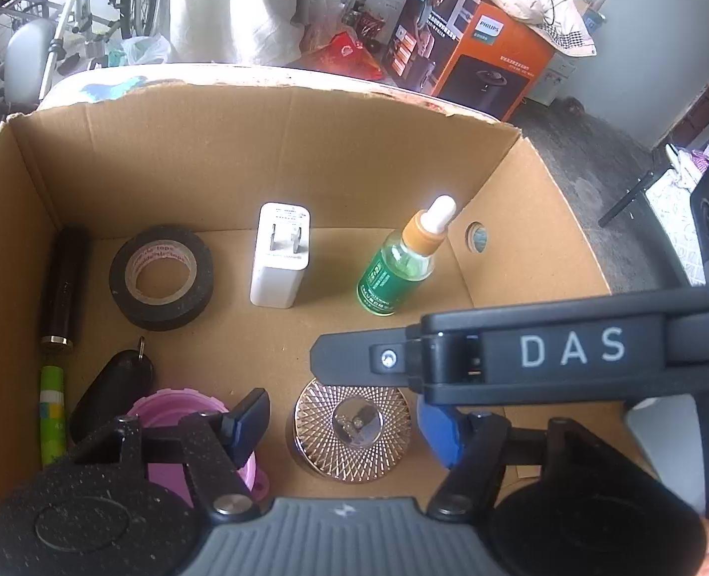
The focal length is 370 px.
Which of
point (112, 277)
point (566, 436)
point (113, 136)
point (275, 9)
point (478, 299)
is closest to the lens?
point (566, 436)

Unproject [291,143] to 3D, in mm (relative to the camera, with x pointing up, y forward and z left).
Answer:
(88, 214, 38)

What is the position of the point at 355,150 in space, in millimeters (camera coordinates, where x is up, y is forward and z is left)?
(89, 231, -1)

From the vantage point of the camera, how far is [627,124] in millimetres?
2360

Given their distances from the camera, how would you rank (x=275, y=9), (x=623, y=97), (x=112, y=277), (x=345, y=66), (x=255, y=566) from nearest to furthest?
(x=255, y=566), (x=112, y=277), (x=275, y=9), (x=345, y=66), (x=623, y=97)

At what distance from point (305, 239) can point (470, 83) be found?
52.50 inches

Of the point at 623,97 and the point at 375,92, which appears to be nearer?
the point at 375,92

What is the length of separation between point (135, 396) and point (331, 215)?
18.5cm

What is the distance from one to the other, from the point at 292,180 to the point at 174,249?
9.0 centimetres

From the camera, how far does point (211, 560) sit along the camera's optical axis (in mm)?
42

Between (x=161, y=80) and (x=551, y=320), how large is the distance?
20.2 cm

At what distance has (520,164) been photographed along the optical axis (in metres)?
0.247

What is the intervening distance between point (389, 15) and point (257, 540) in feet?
6.694

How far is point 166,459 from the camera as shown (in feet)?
0.273

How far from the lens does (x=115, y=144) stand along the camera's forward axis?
0.172 m

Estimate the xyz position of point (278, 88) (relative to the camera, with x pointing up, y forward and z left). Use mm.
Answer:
(109, 180, 40)

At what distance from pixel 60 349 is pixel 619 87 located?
3.275 metres

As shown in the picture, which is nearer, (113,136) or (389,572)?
(389,572)

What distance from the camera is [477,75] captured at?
1.177m

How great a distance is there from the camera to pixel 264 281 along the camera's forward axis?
21.7 cm

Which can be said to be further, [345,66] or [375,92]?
[345,66]

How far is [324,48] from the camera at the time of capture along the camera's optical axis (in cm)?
117.8

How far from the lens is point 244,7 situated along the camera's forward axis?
0.855 meters
